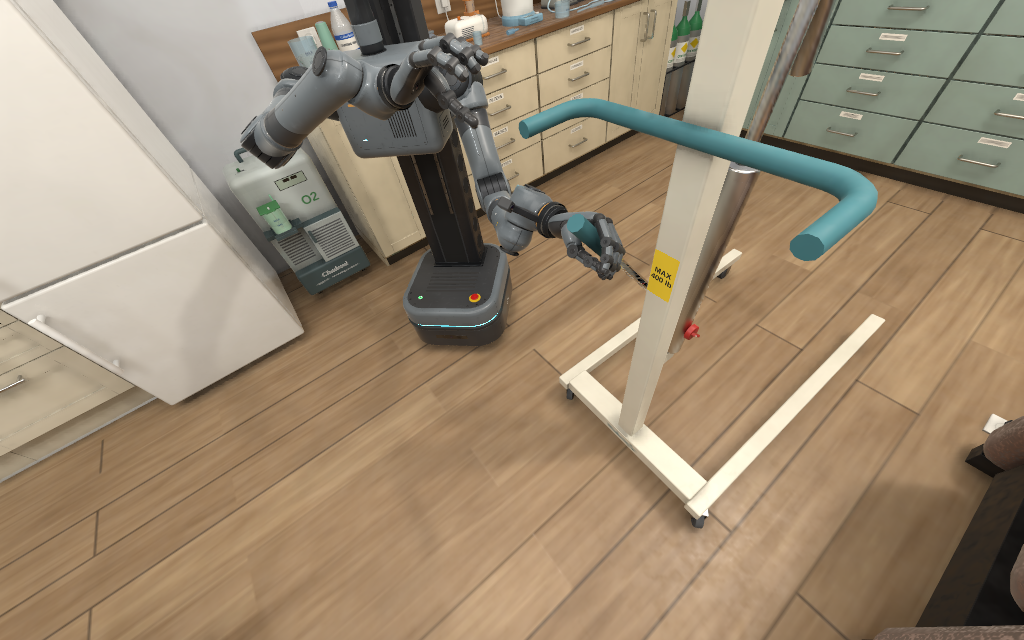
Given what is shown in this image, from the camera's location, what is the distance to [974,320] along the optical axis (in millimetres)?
1391

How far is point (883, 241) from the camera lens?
1721 mm

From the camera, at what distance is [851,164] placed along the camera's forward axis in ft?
6.967

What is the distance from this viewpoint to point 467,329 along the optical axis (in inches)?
58.65

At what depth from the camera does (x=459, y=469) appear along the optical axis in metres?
1.272

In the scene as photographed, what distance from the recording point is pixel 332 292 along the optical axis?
2004mm

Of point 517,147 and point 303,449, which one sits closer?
point 303,449

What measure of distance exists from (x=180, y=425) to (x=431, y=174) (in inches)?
59.82

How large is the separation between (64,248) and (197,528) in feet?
3.278

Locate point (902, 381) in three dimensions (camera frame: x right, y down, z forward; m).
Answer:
(1.380, 0.217, 1.273)

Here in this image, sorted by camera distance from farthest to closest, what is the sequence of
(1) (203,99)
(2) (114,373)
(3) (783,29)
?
(3) (783,29) > (1) (203,99) > (2) (114,373)

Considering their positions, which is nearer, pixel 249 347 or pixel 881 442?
pixel 881 442

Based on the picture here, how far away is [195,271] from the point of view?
1.349 meters

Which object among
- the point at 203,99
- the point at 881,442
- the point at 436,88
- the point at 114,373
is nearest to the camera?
the point at 436,88

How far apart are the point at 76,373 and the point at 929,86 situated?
388.4cm

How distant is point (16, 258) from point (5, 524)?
1091mm

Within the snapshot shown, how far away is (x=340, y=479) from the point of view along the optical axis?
4.276ft

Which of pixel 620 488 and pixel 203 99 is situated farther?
pixel 203 99

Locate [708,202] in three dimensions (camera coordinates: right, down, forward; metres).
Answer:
(0.290, -0.173, 0.532)

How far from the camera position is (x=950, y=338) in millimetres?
1355

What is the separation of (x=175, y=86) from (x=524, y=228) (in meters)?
1.849

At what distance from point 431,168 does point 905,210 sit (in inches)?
93.11

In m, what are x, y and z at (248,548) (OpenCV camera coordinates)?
(-0.871, 0.756, 1.191)
